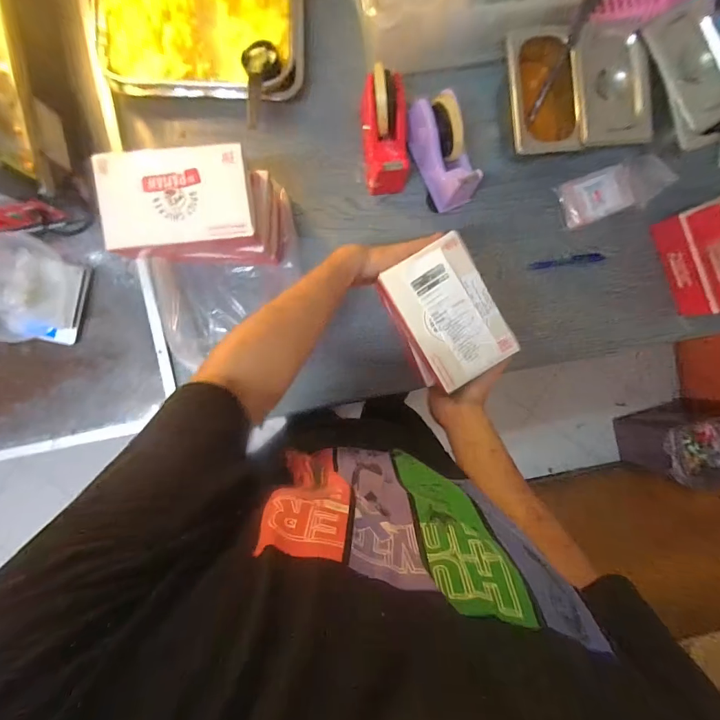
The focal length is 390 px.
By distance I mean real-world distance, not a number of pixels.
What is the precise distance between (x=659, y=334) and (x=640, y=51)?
0.492m

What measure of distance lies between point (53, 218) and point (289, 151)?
1.217 ft

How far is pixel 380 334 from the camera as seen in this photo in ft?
2.279

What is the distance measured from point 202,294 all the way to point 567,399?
4.672 feet

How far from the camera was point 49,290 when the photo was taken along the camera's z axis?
0.612 meters

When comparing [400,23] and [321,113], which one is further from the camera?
[321,113]

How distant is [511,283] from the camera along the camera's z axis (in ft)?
2.294

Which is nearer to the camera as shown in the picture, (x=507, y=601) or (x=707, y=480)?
(x=507, y=601)

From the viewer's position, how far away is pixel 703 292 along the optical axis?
65.2cm

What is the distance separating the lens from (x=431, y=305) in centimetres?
48.0

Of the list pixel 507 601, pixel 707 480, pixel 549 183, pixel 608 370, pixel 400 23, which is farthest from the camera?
pixel 608 370

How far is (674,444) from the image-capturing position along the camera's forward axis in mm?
1236

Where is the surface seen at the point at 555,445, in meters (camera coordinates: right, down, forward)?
(0.775, 0.340, 1.541)

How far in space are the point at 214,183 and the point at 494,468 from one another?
1.571ft

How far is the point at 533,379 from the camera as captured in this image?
60.26 inches

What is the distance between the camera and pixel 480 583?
0.241 m

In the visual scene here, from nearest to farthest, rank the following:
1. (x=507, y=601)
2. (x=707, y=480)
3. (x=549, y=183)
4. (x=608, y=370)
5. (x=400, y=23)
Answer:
(x=507, y=601) → (x=400, y=23) → (x=549, y=183) → (x=707, y=480) → (x=608, y=370)

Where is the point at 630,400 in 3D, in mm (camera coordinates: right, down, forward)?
(1064, 159, 1527)

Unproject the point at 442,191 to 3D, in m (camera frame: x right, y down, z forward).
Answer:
(0.132, -0.272, 0.624)

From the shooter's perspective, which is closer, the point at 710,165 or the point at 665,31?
the point at 665,31

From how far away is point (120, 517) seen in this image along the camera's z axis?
7.68 inches

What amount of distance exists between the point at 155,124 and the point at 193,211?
296mm
